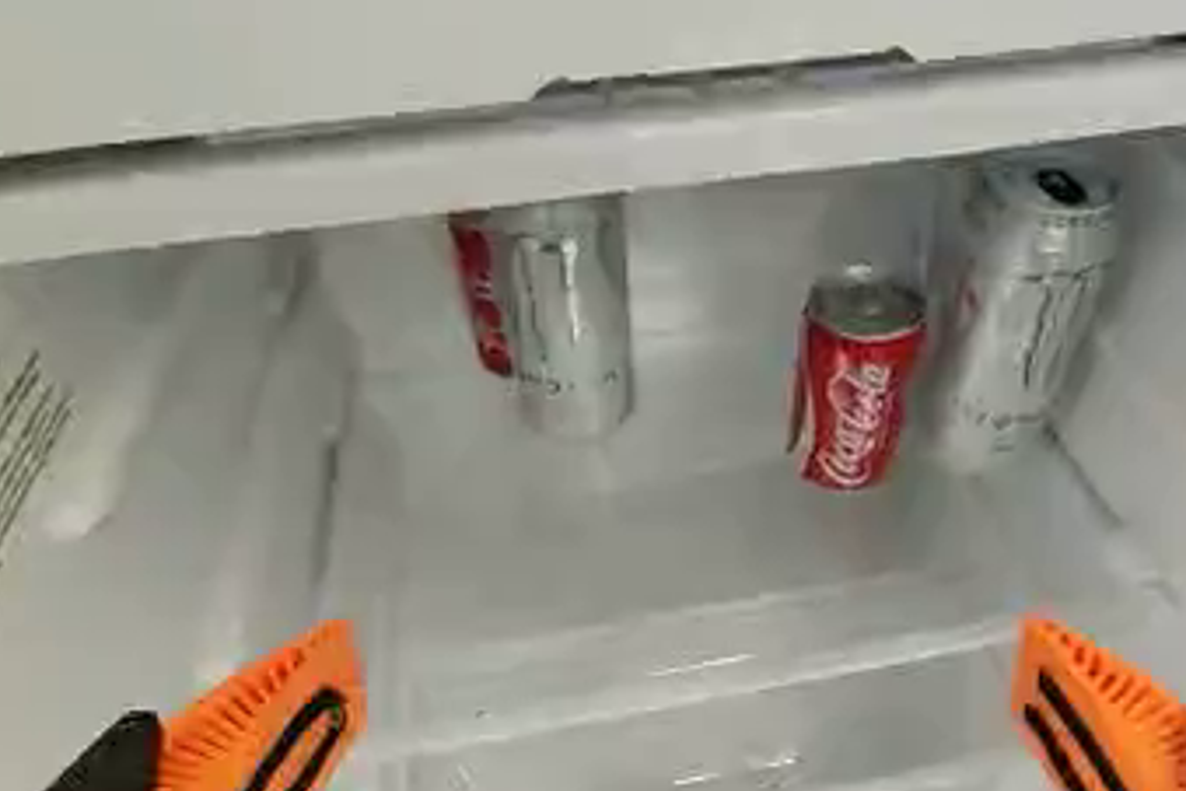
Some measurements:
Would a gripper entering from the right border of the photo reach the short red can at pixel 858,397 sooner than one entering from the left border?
yes
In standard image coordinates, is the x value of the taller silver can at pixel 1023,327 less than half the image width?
no
